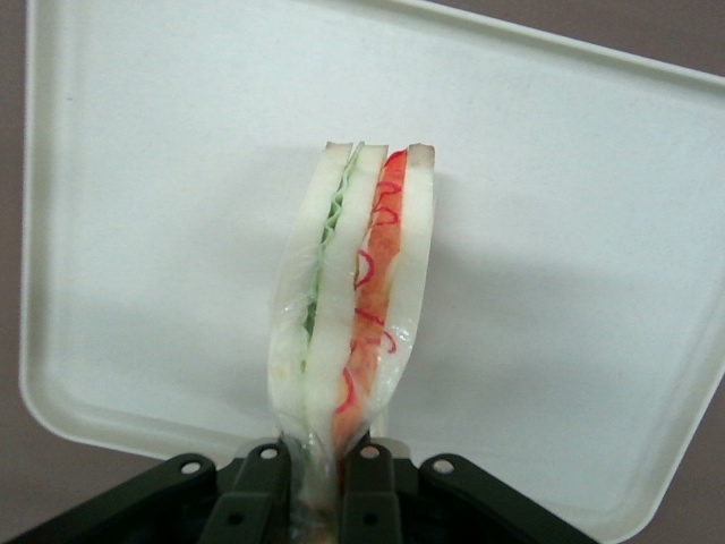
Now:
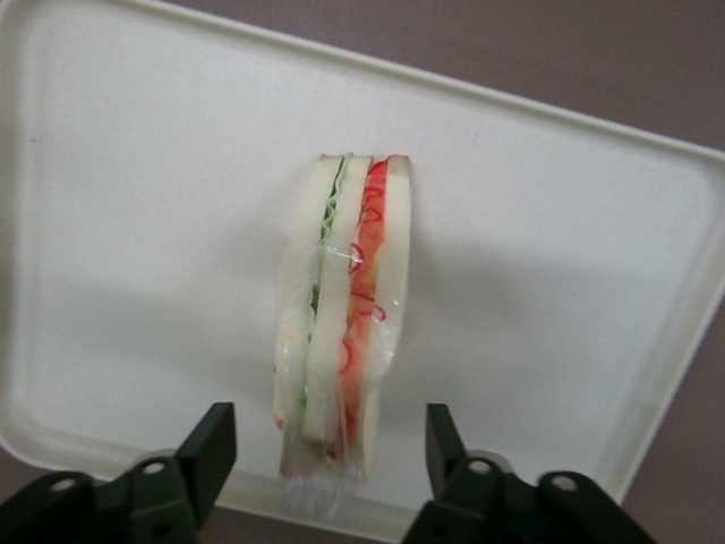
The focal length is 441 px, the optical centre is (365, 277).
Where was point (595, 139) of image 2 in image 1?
[653, 86]
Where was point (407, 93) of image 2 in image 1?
[457, 41]
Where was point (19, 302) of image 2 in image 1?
[54, 270]
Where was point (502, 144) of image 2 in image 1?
[555, 94]
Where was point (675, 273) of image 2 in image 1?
out of view
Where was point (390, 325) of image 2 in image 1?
moved
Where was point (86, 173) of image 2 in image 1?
[123, 133]
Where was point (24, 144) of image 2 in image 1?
[60, 103]
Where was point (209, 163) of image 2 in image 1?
[251, 120]
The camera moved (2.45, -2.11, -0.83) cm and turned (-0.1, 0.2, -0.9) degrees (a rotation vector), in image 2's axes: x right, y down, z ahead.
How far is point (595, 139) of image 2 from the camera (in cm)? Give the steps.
In image 1: (653, 86)
Lens distortion: small
With the camera's turn undone = (653, 86) rotated by (0.1, -0.2, 0.9) degrees = (654, 90)
Parallax in x = 654 - 595 = 59 px
Pixels from centre = 654 - 365 = 289 px
Depth = (focal length * move right - pixels from centre * move ahead) / parallax = (441 * 2.45 - 289 * (-0.83)) / 59 = (1080.45 - (-239.87)) / 59 = 1320.32 / 59 = 22.4 cm
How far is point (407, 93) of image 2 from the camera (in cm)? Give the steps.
In image 1: (457, 41)
Lens distortion: small
With the camera's turn undone = (457, 41) rotated by (0.1, -0.2, 0.9) degrees = (459, 42)
Parallax in x = 459 - 407 = 52 px
Pixels from centre = 459 - 365 = 94 px
Depth = (focal length * move right - pixels from centre * move ahead) / parallax = (441 * 2.45 - 94 * (-0.83)) / 52 = (1080.45 - (-78.02)) / 52 = 1158.47 / 52 = 22.3 cm
